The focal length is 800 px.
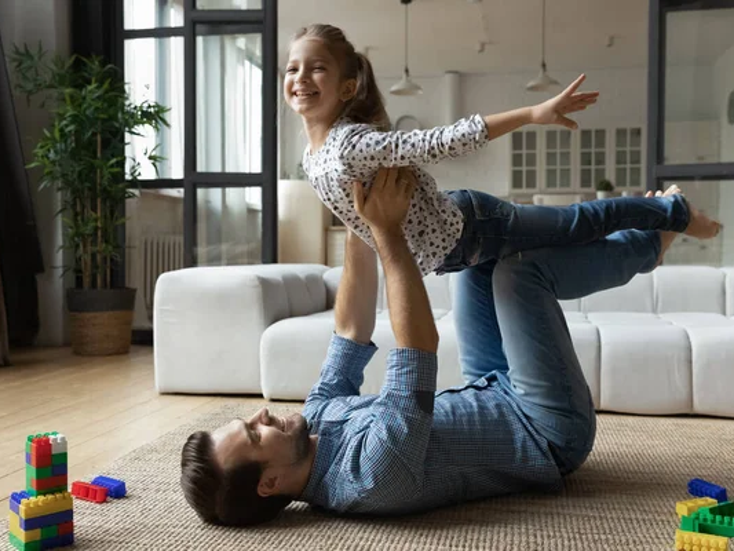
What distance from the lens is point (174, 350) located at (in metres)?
3.35

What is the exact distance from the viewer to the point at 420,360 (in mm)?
1626

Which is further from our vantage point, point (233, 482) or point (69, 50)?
point (69, 50)

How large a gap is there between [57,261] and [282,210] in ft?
14.4

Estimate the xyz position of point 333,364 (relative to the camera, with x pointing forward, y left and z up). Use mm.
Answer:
(1941, 80, -214)

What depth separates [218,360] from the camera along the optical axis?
3300mm

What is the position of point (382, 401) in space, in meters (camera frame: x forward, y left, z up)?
(1.63, -0.03, -0.25)

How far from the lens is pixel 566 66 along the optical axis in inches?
392

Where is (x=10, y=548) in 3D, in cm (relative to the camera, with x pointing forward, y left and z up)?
(155, 68, -52)

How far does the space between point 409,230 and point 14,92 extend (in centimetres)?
388

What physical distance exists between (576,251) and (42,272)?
384 cm

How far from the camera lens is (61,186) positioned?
4.76 meters

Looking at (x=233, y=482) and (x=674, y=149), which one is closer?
(x=233, y=482)

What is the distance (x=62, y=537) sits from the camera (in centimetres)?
157

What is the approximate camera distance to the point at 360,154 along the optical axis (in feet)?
5.81

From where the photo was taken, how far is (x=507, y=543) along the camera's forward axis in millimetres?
1556

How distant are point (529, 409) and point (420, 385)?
346 millimetres

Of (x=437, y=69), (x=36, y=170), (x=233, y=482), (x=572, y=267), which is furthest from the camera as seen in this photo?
(x=437, y=69)

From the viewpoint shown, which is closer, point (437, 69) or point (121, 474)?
point (121, 474)

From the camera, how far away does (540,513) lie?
174 centimetres

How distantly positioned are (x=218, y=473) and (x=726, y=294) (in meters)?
2.76

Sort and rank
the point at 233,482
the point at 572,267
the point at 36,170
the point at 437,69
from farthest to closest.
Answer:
the point at 437,69
the point at 36,170
the point at 572,267
the point at 233,482

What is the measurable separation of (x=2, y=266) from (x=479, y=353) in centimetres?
358
